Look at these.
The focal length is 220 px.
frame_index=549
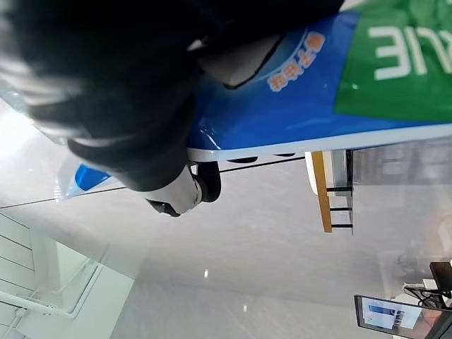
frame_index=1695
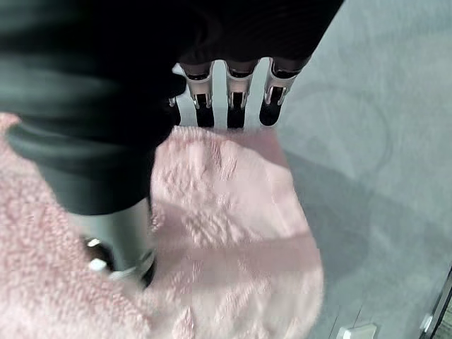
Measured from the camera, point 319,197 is 257 millimeters away.
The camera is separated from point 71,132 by 48 millimeters.
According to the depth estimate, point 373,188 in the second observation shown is 291 millimeters from the camera.
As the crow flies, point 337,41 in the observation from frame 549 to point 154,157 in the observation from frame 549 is 78 millimeters.
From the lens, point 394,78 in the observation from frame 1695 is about 264 millimeters away.
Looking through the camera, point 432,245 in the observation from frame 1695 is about 383 millimeters away.
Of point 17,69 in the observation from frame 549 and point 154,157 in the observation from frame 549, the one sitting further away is point 154,157 in the observation from frame 549.
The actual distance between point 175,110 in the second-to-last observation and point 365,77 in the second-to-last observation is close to 65 millimeters.
